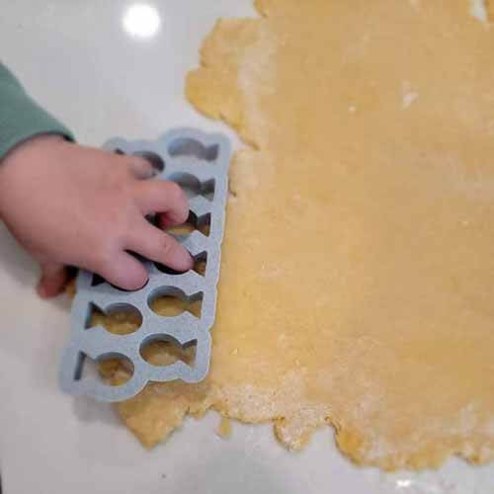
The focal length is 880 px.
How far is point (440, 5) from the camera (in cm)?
62.3
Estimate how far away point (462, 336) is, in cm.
53.0
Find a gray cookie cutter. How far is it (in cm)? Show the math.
Position in the image: (192, 287)
Edge pixels: (111, 399), (213, 134)
Span in pixels = √((213 − 111)² + (399 − 134)²) = 284 px
Actual span ≈ 17.0 cm
Depth = focal length × actual span / span in pixels = 880 × 17.0 / 284 = 52.7 cm
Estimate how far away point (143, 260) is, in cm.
53.6
